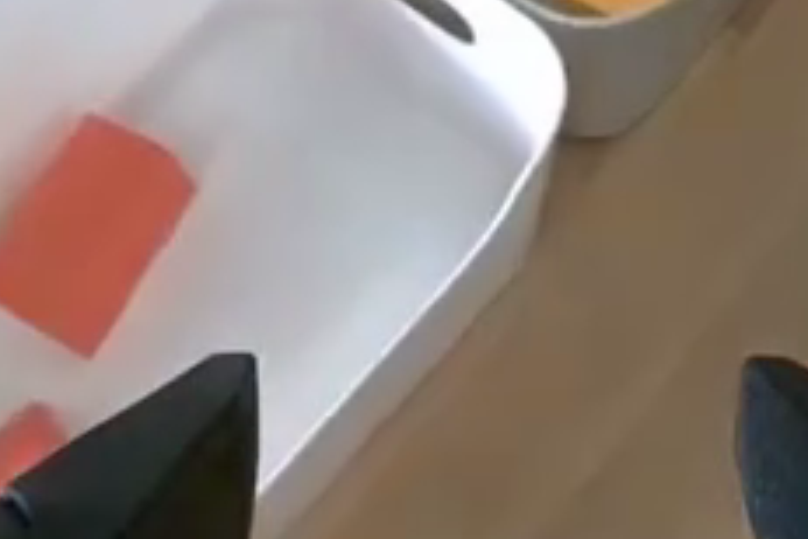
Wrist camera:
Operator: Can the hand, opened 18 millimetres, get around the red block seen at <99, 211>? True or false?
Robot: false
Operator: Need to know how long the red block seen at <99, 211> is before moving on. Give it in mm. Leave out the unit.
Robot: 63
